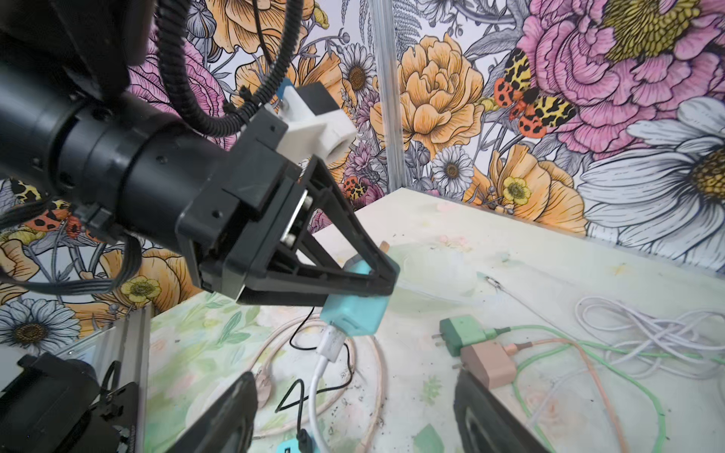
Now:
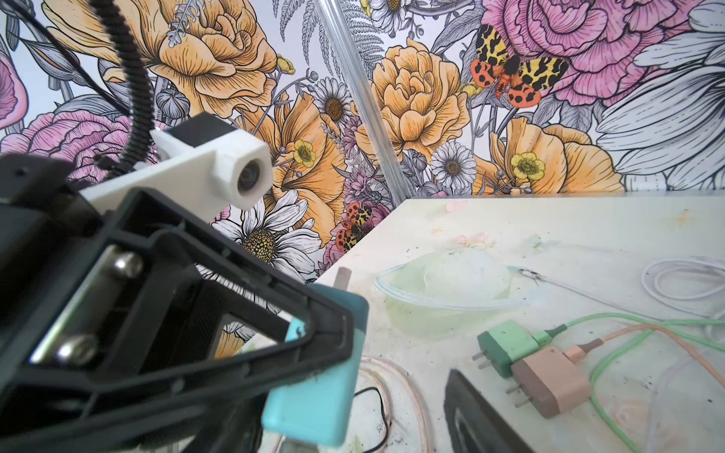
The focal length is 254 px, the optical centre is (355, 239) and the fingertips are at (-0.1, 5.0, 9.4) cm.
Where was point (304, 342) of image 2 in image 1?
[372, 278]
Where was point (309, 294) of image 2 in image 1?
[379, 253]
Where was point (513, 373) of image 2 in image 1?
[461, 354]
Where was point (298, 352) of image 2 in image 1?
[369, 282]
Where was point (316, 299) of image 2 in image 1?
[382, 258]
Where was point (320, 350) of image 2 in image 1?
[378, 285]
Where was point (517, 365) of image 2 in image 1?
[465, 349]
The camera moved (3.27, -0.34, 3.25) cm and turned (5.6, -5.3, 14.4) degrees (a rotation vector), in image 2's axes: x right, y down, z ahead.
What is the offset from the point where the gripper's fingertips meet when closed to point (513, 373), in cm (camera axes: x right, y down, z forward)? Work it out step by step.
Same point in image 1: (461, 354)
Lens distortion: small
Without the rotation = (461, 354) rotated by (-5.6, 5.3, -14.4) degrees = (527, 355)
Parallax in y = 355 - 373 = -18 px
Pixels from centre = 355 - 239 = 116 px
Depth = (focal length * move down - pixels from centre * move ahead) / parallax = (254 * (-0.34) - 116 * 3.25) / (-18) = (-86.36 - 377) / (-18) = -463.36 / (-18) = 25.7 cm
Right of the camera ~ 16.0 cm
Down from the camera ~ 12.7 cm
Offset = (right, down, depth) - fingertips = (16.0, 12.7, 25.7) - (-0.1, 5.0, 9.4) = (16.1, 7.7, 16.3) cm
Is that point where the fingertips would close? no
